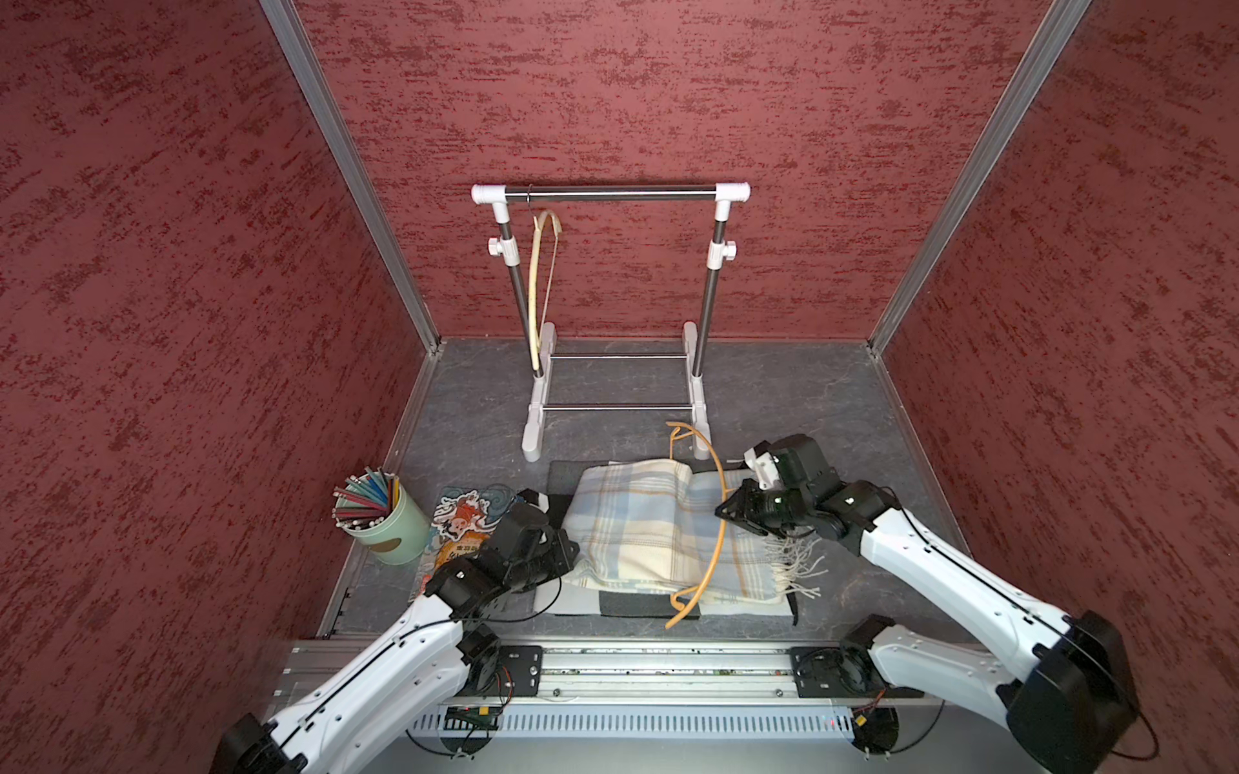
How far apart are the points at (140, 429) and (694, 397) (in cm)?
88.4
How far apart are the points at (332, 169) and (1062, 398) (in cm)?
131.4
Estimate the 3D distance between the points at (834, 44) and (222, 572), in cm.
120.1
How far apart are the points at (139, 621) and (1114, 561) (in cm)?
125.0
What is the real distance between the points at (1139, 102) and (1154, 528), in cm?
56.9
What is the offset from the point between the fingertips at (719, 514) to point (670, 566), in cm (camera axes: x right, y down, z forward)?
-8.6, 8.3, -1.5
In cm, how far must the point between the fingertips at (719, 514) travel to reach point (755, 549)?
12.6
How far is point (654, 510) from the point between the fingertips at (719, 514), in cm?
13.2
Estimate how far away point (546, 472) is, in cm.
98.3
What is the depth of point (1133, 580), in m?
0.632
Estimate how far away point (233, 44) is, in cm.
64.9
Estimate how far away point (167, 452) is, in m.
0.560
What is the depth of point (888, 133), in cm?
86.3
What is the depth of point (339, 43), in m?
0.758
